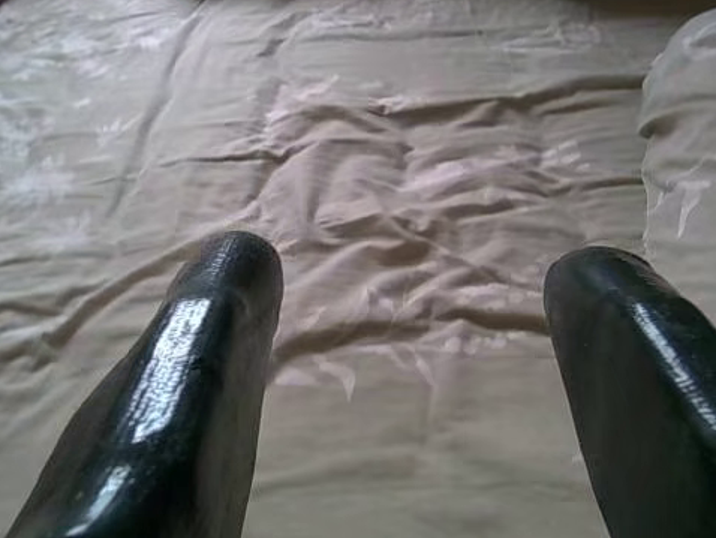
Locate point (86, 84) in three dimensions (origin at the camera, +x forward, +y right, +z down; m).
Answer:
(0.773, -0.356, -0.241)

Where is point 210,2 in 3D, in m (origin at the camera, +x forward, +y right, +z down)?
(0.924, -0.234, -0.421)

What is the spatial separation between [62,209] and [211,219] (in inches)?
6.25

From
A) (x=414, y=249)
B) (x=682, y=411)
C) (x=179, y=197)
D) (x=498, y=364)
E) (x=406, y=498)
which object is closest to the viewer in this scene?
(x=682, y=411)

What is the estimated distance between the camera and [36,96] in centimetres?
76.1

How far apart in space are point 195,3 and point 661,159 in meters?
0.76

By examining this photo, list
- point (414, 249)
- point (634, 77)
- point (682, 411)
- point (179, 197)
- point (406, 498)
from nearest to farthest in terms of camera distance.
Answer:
1. point (682, 411)
2. point (406, 498)
3. point (414, 249)
4. point (179, 197)
5. point (634, 77)

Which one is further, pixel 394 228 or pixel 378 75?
pixel 378 75

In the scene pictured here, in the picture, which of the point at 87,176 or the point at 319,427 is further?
the point at 87,176

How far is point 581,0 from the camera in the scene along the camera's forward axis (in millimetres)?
824

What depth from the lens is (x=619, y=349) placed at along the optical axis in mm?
77

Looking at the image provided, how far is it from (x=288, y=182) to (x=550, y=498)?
0.38 metres

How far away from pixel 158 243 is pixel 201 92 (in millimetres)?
275

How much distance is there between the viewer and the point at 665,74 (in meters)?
0.56

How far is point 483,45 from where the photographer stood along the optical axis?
762 mm

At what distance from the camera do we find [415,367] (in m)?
0.43

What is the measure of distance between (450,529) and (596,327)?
0.996ft

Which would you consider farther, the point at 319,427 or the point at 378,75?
the point at 378,75

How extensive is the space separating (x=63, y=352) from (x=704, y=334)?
0.48 meters

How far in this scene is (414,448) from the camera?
389 millimetres

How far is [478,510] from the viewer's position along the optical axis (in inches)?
14.05

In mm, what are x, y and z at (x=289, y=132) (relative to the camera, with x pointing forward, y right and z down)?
(660, -77, -152)

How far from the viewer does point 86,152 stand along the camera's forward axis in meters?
0.67
